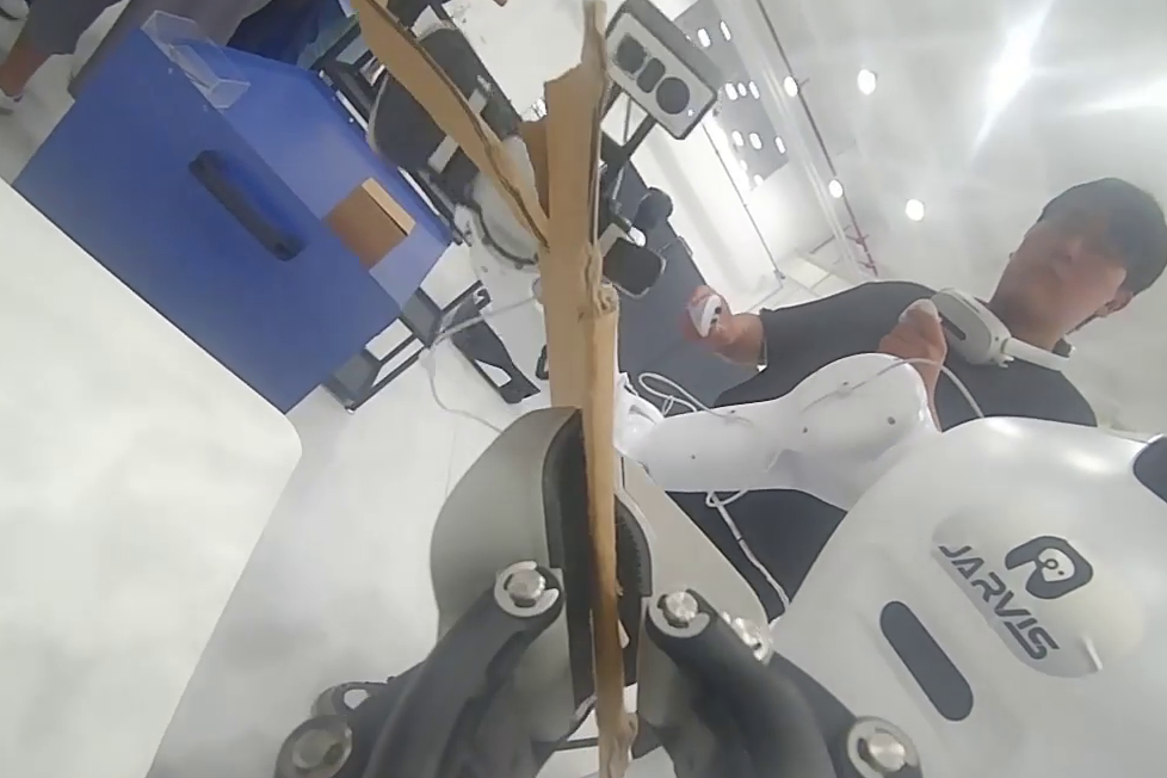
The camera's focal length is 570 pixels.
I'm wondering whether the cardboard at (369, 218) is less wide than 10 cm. Yes.
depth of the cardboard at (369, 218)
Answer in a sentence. The camera sees the cardboard at (369, 218) at a depth of 28.8 in.
